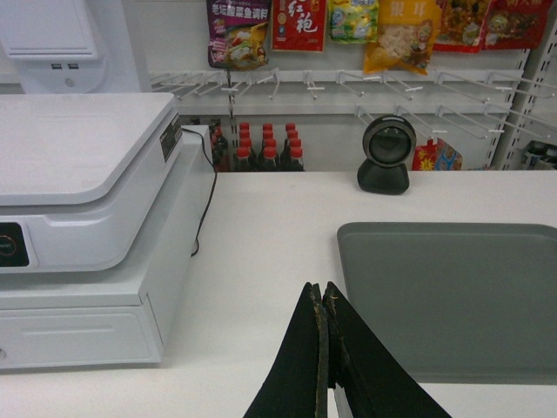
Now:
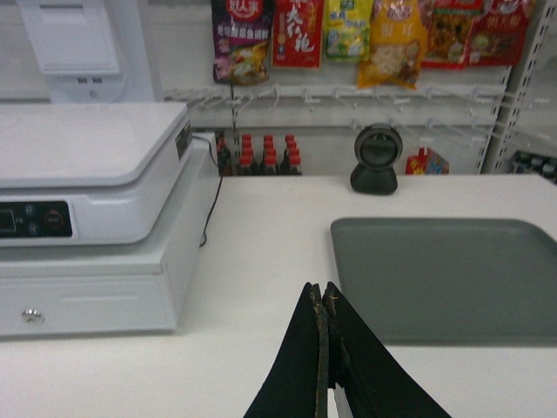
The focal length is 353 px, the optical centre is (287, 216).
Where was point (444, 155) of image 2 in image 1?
[456, 146]
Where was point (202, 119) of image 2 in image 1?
[196, 106]
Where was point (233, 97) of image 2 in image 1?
[230, 83]
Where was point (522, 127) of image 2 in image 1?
[539, 116]
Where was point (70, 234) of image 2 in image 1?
[26, 262]
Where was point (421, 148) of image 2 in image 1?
[431, 138]
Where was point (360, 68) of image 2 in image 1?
[367, 51]
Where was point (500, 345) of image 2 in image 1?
[536, 381]
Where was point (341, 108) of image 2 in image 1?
[346, 94]
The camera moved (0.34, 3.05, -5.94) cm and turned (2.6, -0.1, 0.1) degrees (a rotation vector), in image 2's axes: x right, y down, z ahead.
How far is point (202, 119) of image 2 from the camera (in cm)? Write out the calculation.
In image 1: (196, 106)
Lens distortion: small
Without the rotation = (196, 106) rotated by (-2.6, 0.1, -0.1) degrees = (198, 124)
Shift in y = 124 - 119 = 5 px, too small to triangulate
Estimated depth ~ 113.1 cm
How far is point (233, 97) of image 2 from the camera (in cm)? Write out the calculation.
In image 1: (230, 83)
Lens distortion: small
Without the rotation = (230, 83) rotated by (-2.6, 0.1, -0.1) degrees = (231, 101)
Shift in y = 101 - 97 = 4 px, too small to triangulate
Estimated depth ~ 109.8 cm
